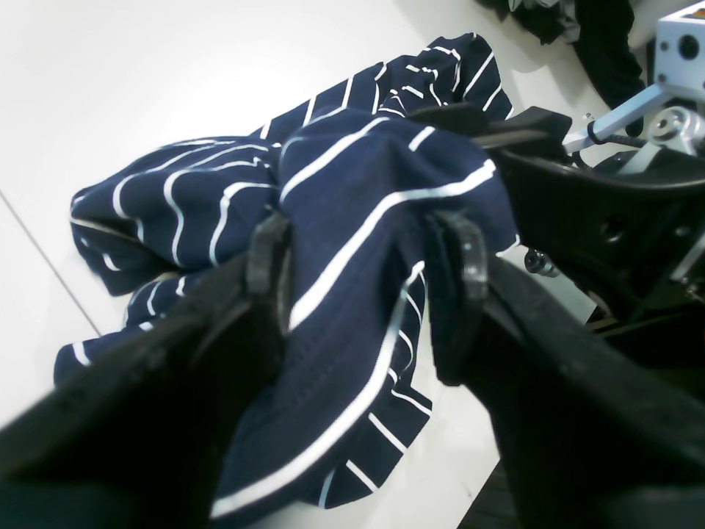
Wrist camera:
Question: Tell me the distance between the camera and pixel (186, 376).
Answer: 69 mm

Question: What distance separates pixel (118, 315) from the camera?
Answer: 223 mm

Question: What's the camera's distance to pixel (95, 250)?
Answer: 219 mm

Question: Who is nearer to the camera, pixel (469, 433) or pixel (257, 358)?
Answer: pixel (257, 358)

Question: What depth would a depth sensor at the camera report for pixel (216, 418)?
Answer: 78 mm

Question: Please tell me the depth of pixel (95, 105) as seen from the camera.
Answer: 263 mm

Question: what is distance between pixel (118, 315) and pixel (257, 358)
Answer: 176 mm

Question: distance between pixel (186, 376) and pixel (95, 250)?
Answer: 187 mm

